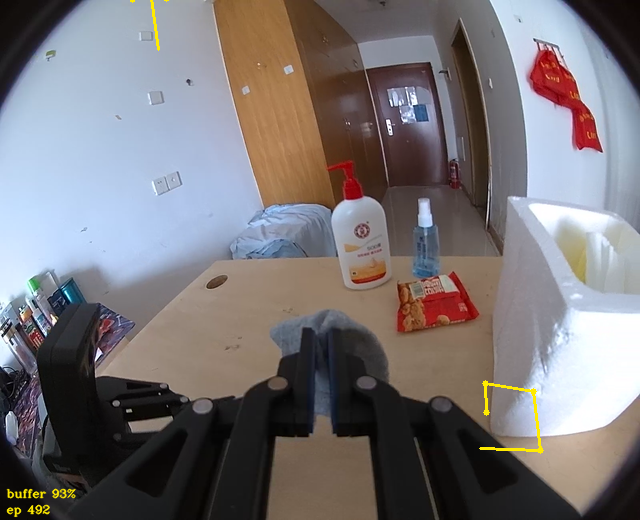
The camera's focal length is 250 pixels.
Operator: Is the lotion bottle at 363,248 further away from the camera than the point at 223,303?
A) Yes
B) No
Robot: B
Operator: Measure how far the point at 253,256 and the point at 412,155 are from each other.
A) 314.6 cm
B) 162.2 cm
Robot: A
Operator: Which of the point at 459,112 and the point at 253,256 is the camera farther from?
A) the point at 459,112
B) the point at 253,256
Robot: A
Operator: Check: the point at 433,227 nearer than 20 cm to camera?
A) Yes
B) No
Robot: B
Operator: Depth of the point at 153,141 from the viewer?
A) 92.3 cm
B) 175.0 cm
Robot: A
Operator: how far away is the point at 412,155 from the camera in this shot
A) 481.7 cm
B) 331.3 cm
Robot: B
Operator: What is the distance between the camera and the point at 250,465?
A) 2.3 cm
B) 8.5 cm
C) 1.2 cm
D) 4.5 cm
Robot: D
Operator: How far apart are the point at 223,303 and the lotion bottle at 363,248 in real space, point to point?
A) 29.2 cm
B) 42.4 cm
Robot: A
